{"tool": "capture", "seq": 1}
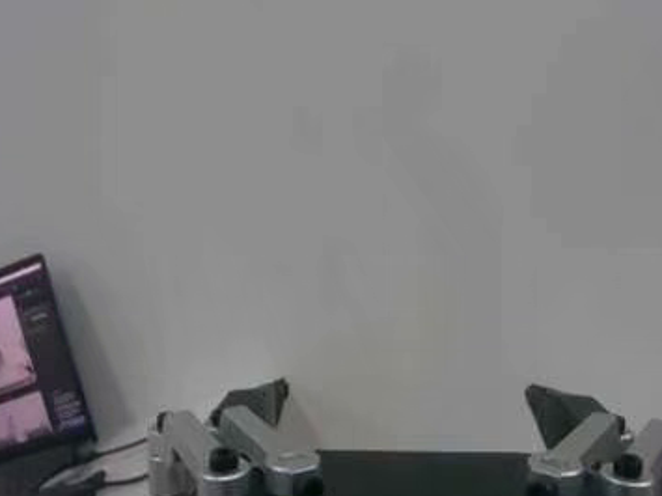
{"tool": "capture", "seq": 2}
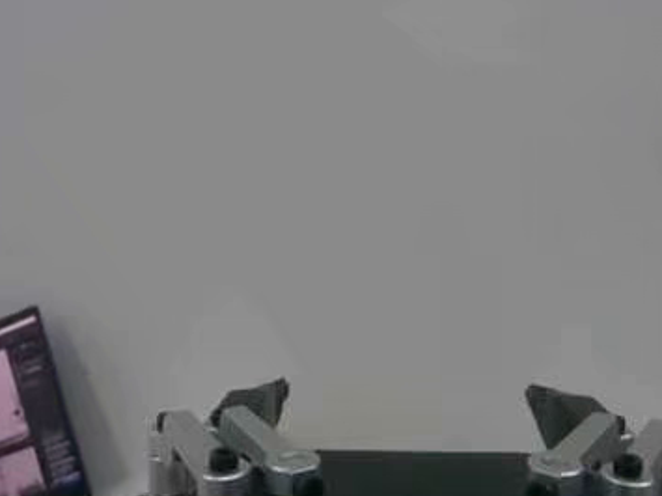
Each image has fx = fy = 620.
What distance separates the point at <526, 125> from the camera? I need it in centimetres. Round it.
Around 66 cm.
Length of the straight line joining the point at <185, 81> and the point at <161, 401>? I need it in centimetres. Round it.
Around 41 cm.
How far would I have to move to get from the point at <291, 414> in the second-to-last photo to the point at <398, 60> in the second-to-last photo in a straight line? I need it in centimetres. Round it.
Best guess: 45 cm.
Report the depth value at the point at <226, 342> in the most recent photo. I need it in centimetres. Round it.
Close to 79 cm.
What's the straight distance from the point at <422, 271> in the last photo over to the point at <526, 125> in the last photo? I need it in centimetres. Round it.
approx 20 cm
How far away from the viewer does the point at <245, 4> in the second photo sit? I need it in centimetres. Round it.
Roughly 75 cm.
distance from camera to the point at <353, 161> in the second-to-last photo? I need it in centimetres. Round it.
Estimated at 73 cm.
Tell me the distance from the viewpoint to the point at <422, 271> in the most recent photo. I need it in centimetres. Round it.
The point at <422, 271> in the most recent photo sits about 71 cm away.
